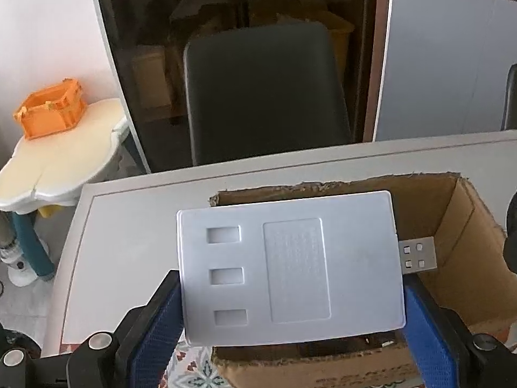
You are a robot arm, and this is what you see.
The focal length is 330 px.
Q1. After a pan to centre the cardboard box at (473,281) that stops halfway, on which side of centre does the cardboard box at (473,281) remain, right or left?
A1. Right.

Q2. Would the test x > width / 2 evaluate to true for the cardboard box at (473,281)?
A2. Yes.

